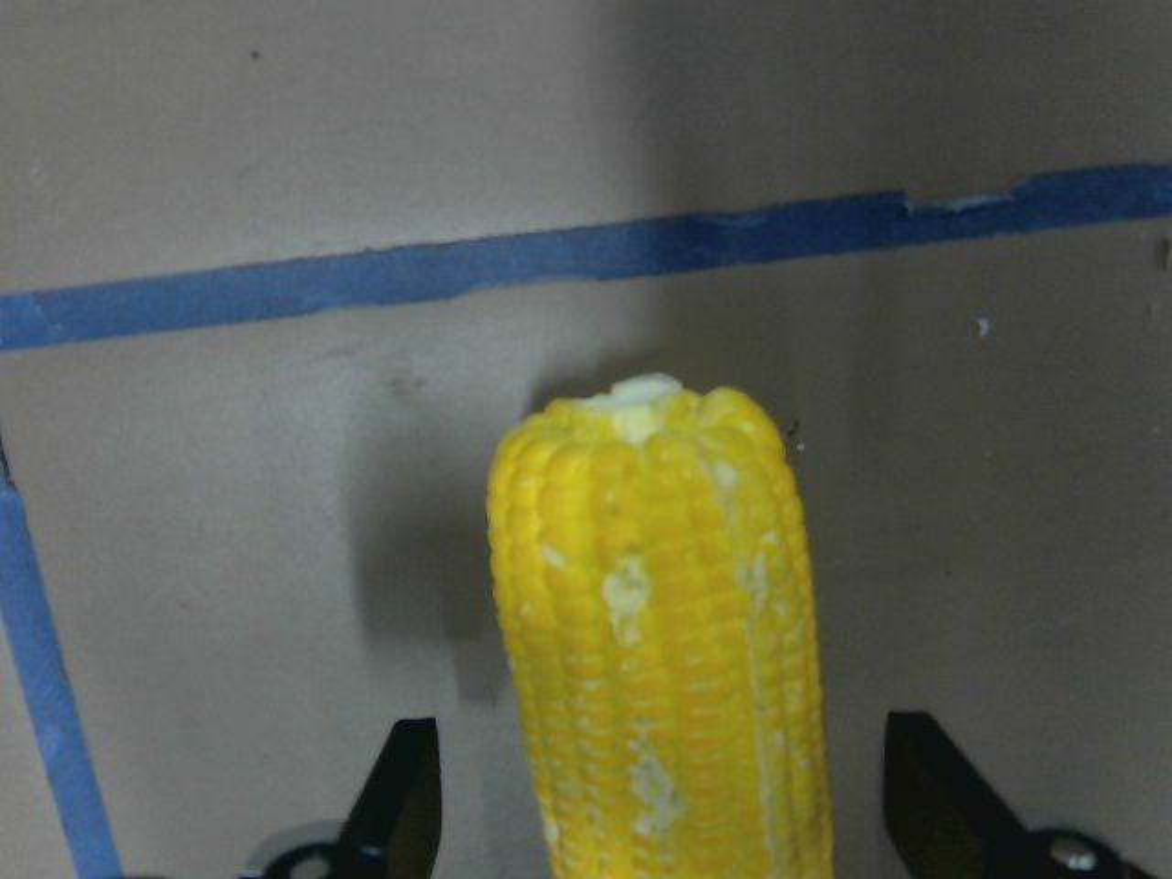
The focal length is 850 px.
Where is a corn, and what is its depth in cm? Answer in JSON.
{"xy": [652, 594], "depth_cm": 12.2}
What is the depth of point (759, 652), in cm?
12.6
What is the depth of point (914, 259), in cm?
16.1
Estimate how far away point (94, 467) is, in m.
0.166
